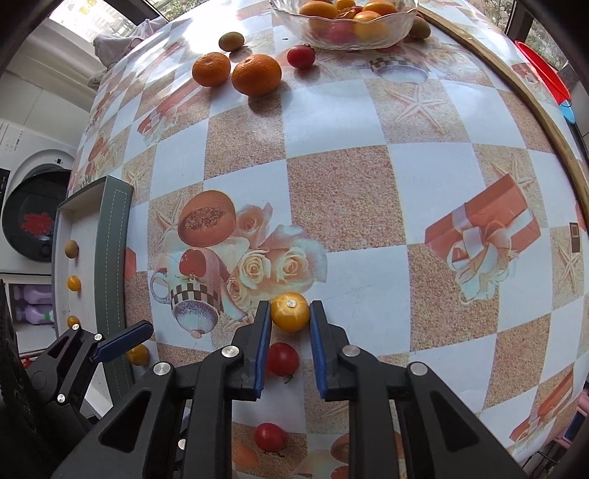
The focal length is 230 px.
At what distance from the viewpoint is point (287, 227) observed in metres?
0.137

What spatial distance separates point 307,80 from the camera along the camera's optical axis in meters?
0.141

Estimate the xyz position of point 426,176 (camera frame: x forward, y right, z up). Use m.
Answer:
(0.114, 0.084, 0.046)

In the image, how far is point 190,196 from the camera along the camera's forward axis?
6.35 inches

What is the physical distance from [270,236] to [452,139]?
0.467 ft

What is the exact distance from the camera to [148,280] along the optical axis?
16.9cm

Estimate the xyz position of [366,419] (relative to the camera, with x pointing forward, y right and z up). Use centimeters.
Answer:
(4.7, 2.1, -4.6)

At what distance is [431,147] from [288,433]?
21.9cm

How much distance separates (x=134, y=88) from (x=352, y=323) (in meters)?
0.422

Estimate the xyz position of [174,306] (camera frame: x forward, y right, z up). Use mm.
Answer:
(160, -91, -43)

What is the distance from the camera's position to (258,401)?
13.4cm

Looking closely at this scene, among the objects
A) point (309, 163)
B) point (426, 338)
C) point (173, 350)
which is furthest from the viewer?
point (173, 350)

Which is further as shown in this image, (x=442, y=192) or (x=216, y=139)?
(x=216, y=139)

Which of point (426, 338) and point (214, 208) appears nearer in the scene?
point (426, 338)

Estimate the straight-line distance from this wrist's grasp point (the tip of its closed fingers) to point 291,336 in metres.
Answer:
0.015

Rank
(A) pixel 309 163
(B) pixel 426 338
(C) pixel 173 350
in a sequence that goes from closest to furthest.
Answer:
(B) pixel 426 338
(A) pixel 309 163
(C) pixel 173 350

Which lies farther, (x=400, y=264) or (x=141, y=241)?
(x=141, y=241)

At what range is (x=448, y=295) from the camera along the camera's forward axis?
10.6 cm

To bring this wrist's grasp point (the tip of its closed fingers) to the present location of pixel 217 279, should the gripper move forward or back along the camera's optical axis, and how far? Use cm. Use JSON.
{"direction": "forward", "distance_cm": 1.9}

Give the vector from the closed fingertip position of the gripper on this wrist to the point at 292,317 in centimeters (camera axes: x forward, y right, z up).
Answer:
(-1.4, 0.1, 0.2)

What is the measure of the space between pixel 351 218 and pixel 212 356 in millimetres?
101

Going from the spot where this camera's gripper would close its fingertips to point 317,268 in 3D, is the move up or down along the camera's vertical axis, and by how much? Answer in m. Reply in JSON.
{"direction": "up", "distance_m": 0.027}

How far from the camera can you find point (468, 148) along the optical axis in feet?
0.344

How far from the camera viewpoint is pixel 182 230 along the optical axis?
161mm

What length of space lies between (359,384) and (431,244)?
0.295 feet

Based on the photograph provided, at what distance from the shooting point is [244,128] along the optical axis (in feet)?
0.501
